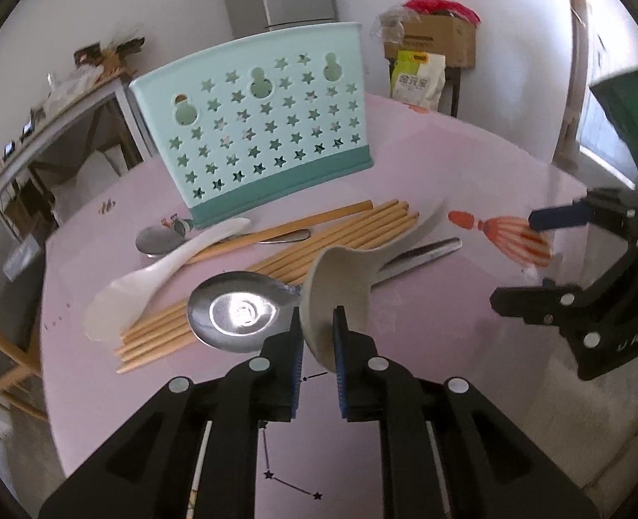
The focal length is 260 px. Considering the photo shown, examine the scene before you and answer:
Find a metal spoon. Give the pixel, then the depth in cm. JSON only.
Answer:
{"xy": [236, 313], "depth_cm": 12.8}

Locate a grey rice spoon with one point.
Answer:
(339,287)

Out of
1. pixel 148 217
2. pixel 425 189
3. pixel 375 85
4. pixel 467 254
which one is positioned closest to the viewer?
pixel 467 254

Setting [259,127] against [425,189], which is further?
[425,189]

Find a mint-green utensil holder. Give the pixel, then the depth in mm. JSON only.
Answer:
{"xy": [259, 121], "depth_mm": 166}

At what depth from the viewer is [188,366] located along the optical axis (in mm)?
130

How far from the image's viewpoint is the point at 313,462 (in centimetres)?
9.1

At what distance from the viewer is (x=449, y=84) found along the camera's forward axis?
3.740ft

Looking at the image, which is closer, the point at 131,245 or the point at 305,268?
the point at 305,268

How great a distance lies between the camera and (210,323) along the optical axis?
0.12 meters

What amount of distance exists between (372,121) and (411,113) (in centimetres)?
7.2

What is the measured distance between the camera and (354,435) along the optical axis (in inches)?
3.85

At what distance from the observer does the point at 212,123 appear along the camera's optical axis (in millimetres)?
151

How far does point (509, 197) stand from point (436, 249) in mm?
114

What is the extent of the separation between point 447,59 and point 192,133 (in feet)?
4.40

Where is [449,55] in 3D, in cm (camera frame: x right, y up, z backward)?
(63.0, 97.9, -84.8)

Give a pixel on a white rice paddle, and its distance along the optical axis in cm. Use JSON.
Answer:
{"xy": [148, 279], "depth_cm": 16.8}

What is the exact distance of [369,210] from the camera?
0.19m

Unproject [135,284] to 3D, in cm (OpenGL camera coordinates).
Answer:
(-15.4, -2.2, -17.9)

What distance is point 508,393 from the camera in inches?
3.65

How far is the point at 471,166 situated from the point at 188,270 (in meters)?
0.28
